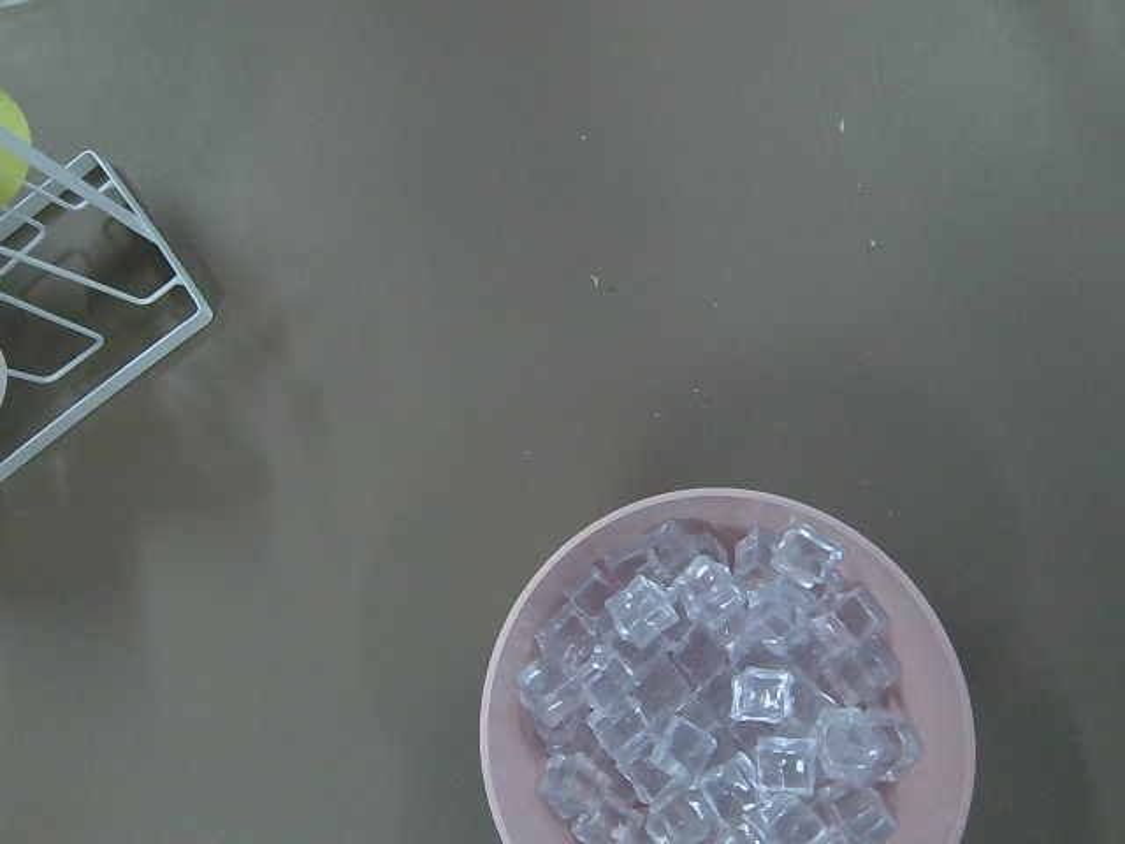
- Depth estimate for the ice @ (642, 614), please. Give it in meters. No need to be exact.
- That's 0.37 meters.
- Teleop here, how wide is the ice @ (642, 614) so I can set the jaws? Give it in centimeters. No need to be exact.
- About 3 centimeters across.
